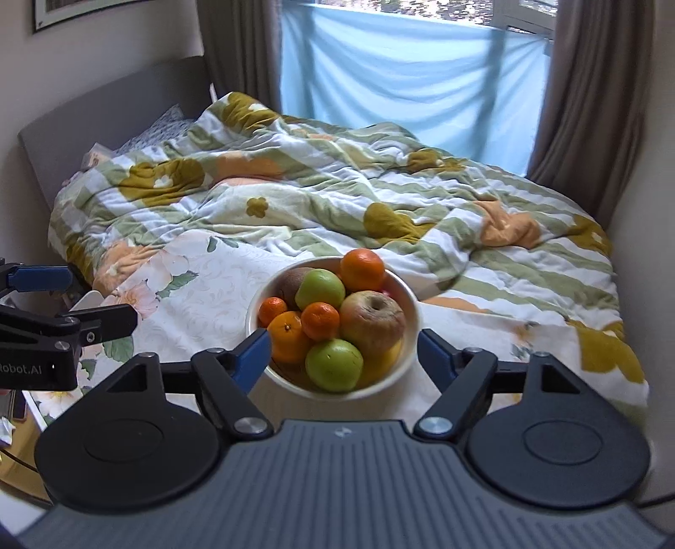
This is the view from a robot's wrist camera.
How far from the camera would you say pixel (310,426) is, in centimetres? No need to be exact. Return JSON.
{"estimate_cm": 6}
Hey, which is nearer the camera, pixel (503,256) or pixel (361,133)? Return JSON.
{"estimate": "pixel (503,256)"}
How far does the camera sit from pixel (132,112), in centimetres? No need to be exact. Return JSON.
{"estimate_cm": 107}
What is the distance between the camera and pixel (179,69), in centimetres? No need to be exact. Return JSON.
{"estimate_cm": 123}
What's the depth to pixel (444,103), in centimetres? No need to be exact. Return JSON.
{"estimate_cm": 128}
